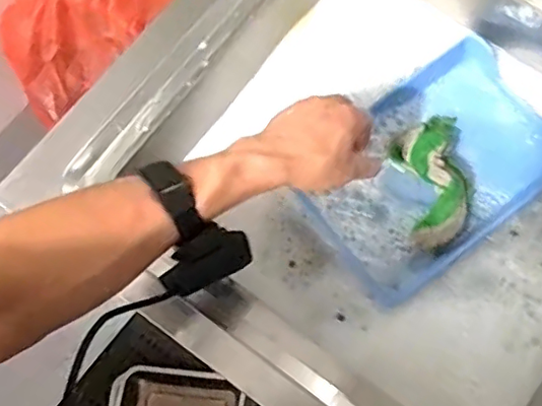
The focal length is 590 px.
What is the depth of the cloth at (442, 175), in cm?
64.2
